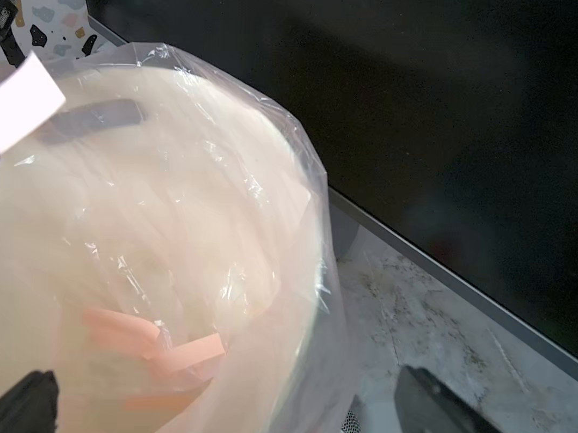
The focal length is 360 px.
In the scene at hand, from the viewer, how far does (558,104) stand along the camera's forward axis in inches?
7.90

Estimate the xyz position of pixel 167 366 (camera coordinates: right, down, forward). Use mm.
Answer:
(-120, 136, 350)

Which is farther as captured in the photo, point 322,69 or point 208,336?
point 208,336

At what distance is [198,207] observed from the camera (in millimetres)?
317

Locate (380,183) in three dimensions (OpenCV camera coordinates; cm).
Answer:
(6.8, -2.5, 29.4)

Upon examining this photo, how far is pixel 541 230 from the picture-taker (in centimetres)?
24.1

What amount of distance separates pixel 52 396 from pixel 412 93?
0.239m

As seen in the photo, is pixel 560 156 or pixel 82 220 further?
pixel 82 220

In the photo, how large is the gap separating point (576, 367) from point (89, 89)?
0.378 metres

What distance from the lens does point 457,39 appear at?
0.210 m

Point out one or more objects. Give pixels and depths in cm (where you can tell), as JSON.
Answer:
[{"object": "pink slips", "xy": [186, 352], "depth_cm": 36.0}, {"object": "clear liner", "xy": [279, 174]}]

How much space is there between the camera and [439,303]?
50.3cm

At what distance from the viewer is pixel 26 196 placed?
259mm

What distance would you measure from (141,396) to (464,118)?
336 millimetres

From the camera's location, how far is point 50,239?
286 millimetres

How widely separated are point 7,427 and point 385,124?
25.3 cm

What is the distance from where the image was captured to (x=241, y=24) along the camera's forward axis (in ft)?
0.957
